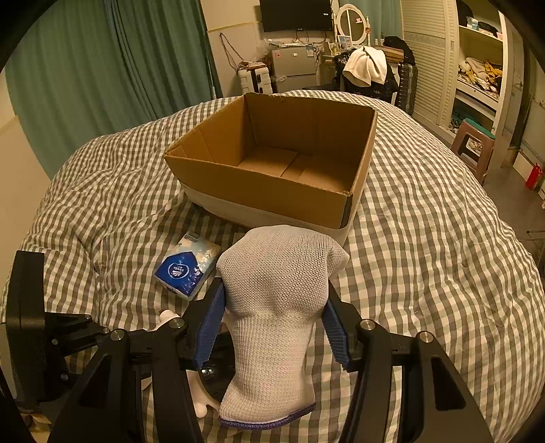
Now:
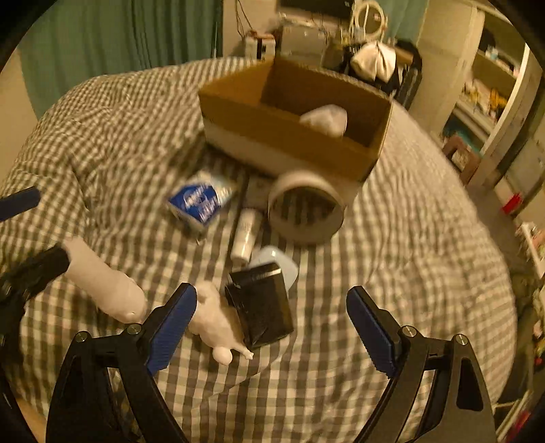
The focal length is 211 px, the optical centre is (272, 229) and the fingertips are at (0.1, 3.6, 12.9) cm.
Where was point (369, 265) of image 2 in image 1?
[370, 313]
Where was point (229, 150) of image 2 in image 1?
[210, 209]
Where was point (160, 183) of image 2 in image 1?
[152, 251]
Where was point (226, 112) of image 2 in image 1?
[195, 174]
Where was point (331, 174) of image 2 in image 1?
[310, 224]
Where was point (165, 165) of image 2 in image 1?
[155, 231]
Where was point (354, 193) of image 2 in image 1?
[342, 237]
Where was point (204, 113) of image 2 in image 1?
[177, 177]
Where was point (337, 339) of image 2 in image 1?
[331, 398]
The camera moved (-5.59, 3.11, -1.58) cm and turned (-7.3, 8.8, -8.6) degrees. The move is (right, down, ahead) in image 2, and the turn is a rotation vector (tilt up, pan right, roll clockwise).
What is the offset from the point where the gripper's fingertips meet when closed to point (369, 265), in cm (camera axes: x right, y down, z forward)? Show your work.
In image 1: (370, 313)
Lens distortion: significant, but it mostly cancels in the depth
With the camera's turn undone = (370, 313) rotated by (7.3, -8.8, 8.6) degrees = (320, 290)
Disparity in x = 320 - 369 = -49 px
Pixels from centre = 320 - 272 = 48 px
Depth = (focal length * move right - pixels from centre * move ahead) / disparity = (211 * (-5.59) - 48 * (-1.58)) / (-49) = (-1179.49 - (-75.84)) / (-49) = -1103.65 / (-49) = 22.5 cm
Right of the camera ~ 11.2 cm
Down from the camera ~ 4.2 cm
From the fingertips = (right, down, depth) - fingertips = (11.2, 4.2, 22.5) - (0.1, 3.6, 12.9) = (11.1, 0.6, 9.6) cm
If I closed now, would that point be between the fingertips? no
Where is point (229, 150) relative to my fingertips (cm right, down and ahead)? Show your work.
In image 1: (210, 209)
Lens distortion: small
With the camera's turn undone = (210, 209) rotated by (7.3, -8.8, 8.6) degrees = (177, 167)
Disparity in x = 177 - 229 = -52 px
Pixels from centre = 177 - 272 = -95 px
Depth = (focal length * move right - pixels from centre * move ahead) / disparity = (211 * (-5.59) - (-95) * (-1.58)) / (-52) = (-1179.49 - 150.1) / (-52) = -1329.59 / (-52) = 25.6 cm
Right of the camera ~ -5.6 cm
Down from the camera ~ -10.2 cm
From the fingertips = (right, down, depth) - fingertips = (-5.6, -10.2, 25.6) - (0.1, 3.6, 12.9) = (-5.7, -13.8, 12.7) cm
If I closed now, would that point be between the fingertips? no
